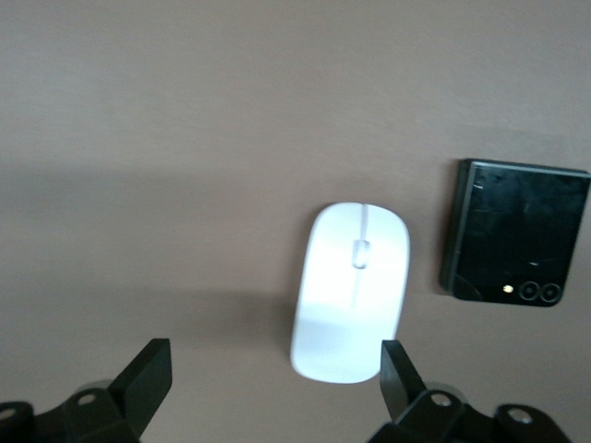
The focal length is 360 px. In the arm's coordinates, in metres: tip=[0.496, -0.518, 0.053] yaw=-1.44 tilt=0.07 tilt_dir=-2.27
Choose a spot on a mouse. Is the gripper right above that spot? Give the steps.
Mouse: pixel (357, 253)
Spot straight below the gripper: (277, 314)
Error right in the image: about 0.045 m
Error up in the image: about 0.042 m
Image right, in the arm's axes = (cos(yaw), sin(yaw)) = (cos(-1.44), sin(-1.44)) = (0.130, -0.991)
Image up, in the arm's axes = (-sin(yaw), cos(yaw)) = (0.991, 0.130)
Move = error right * image right + error up * image up = 0.045 * (0.130, -0.991) + 0.042 * (0.991, 0.130) = (0.047, -0.039) m
Goal = tip + move = (0.496, -0.518) + (0.047, -0.039) = (0.543, -0.557) m
Distance to move = sqrt(0.047^2 + (-0.039)^2) = 0.061 m
Lined up (within 0.02 m)? 0.061 >= 0.02, so no
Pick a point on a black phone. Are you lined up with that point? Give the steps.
Black phone: pixel (515, 211)
Spot straight below the gripper: (277, 314)
Error right in the image: about 0.137 m
Error up in the image: about 0.061 m
Image right, in the arm's axes = (cos(yaw), sin(yaw)) = (cos(-1.44), sin(-1.44)) = (0.130, -0.991)
Image up, in the arm's axes = (-sin(yaw), cos(yaw)) = (0.991, 0.130)
Move = error right * image right + error up * image up = 0.137 * (0.130, -0.991) + 0.061 * (0.991, 0.130) = (0.078, -0.128) m
Goal = tip + move = (0.496, -0.518) + (0.078, -0.128) = (0.574, -0.646) m
Distance to move = sqrt(0.078^2 + (-0.128)^2) = 0.150 m
Lined up (within 0.02 m)? 0.150 >= 0.02, so no
